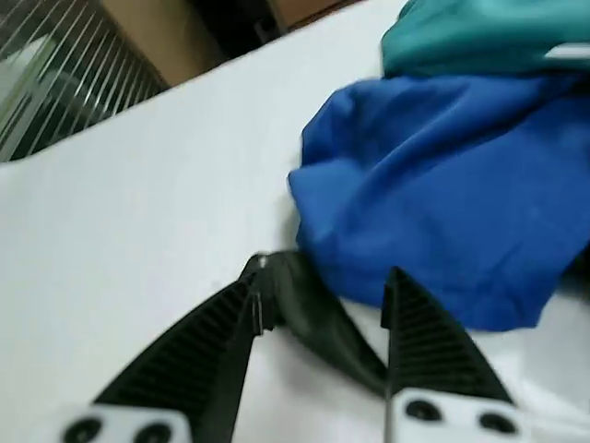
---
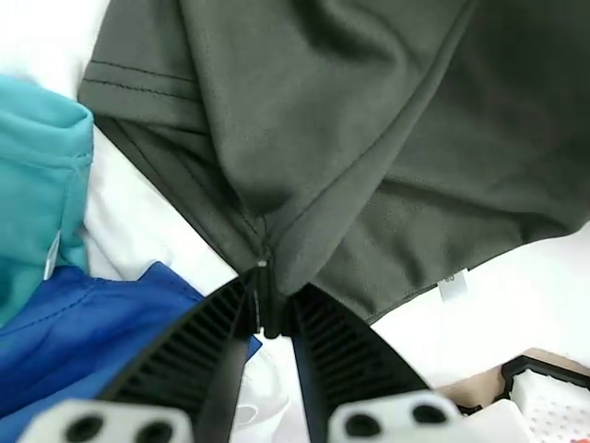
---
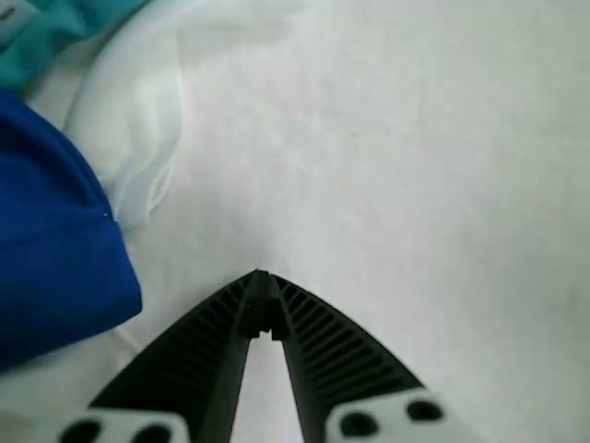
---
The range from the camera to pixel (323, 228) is 5.7 inches.
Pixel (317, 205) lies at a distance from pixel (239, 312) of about 2.0 inches.
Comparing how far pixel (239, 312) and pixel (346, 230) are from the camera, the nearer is pixel (239, 312).
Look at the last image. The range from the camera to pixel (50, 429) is 2.8 inches.
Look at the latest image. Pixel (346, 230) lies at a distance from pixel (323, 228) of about 0.3 inches.
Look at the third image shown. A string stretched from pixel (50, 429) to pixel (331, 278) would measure 3.7 inches.
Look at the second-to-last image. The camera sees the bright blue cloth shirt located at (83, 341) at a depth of 6.6 inches.
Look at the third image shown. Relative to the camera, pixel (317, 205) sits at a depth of 5.6 inches.
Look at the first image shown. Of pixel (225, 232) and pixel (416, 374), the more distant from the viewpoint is pixel (225, 232).
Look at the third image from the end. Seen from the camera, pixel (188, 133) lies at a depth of 14.4 inches.
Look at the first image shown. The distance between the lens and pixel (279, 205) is 10.8 inches.
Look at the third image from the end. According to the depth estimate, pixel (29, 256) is 13.3 inches from the camera.
